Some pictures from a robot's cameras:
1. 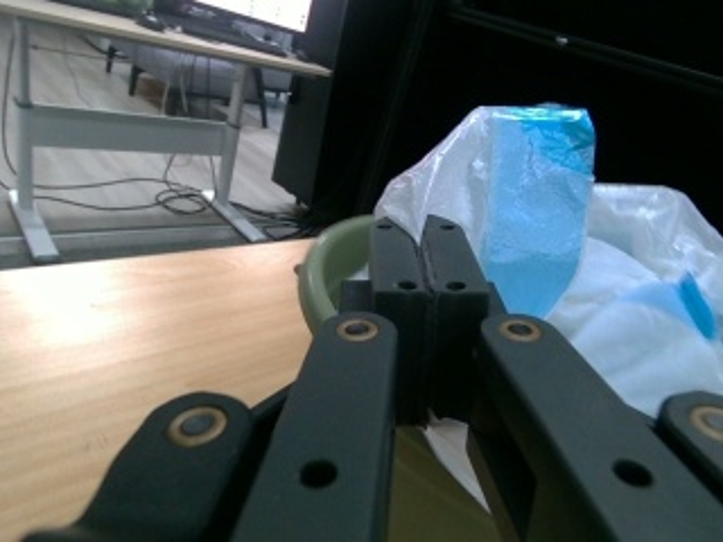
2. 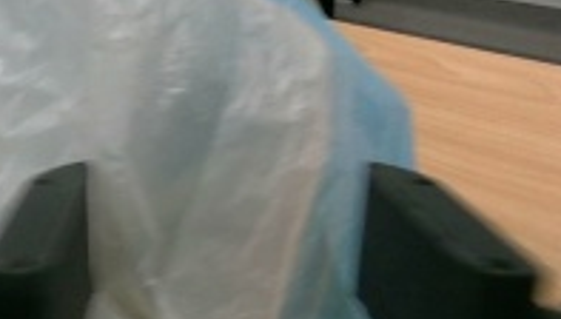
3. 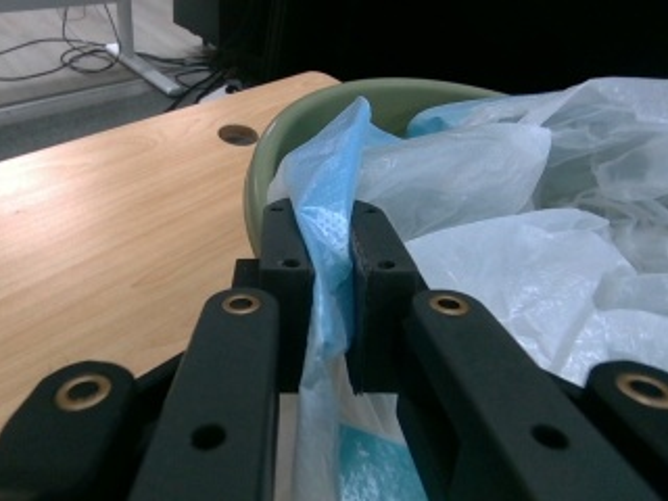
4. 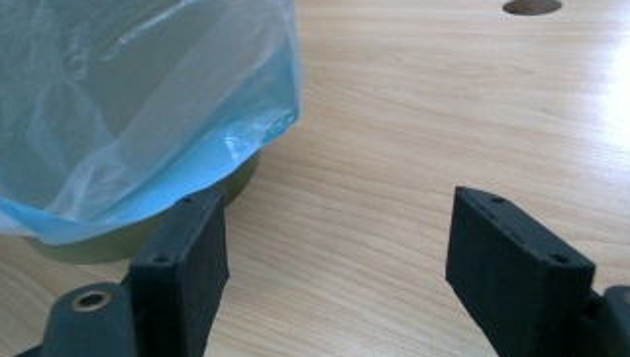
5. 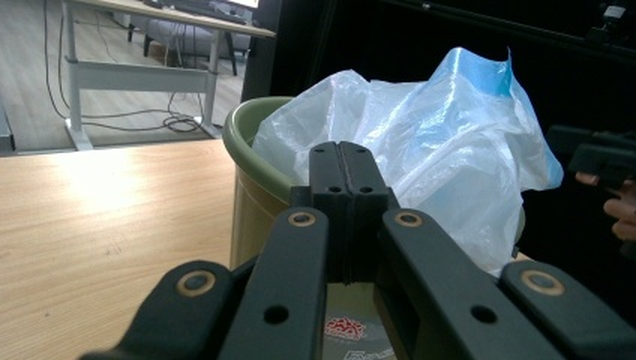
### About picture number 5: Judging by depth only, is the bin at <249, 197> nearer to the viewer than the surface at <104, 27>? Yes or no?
yes

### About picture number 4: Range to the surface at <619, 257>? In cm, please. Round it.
18 centimeters from the camera.

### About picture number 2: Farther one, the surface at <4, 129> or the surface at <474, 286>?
The surface at <4, 129> is deeper.

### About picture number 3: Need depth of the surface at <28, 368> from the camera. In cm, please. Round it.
28 centimeters from the camera.

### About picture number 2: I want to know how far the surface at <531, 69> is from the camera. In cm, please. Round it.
Close to 53 centimeters.

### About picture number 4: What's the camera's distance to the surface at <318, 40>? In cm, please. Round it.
Its depth is about 43 centimeters.

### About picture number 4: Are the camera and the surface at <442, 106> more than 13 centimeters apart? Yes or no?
yes

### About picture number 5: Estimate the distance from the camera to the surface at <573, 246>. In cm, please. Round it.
Depth: 109 centimeters.

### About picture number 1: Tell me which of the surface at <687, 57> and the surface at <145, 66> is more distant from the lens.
The surface at <145, 66> is more distant.

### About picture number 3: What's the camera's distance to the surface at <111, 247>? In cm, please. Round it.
Somewhere near 37 centimeters.

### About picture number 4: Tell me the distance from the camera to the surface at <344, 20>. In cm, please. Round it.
That's 45 centimeters.

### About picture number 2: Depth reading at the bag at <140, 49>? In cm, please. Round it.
I'd say 12 centimeters.

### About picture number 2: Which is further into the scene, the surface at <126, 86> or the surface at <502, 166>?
The surface at <502, 166> sits farther back.

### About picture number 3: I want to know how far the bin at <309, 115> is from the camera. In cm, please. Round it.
Close to 19 centimeters.

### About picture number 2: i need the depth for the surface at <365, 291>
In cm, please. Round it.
It's about 10 centimeters away.

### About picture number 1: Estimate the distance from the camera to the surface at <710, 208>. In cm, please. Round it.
About 108 centimeters.

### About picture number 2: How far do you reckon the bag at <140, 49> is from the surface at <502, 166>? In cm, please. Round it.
Around 36 centimeters.

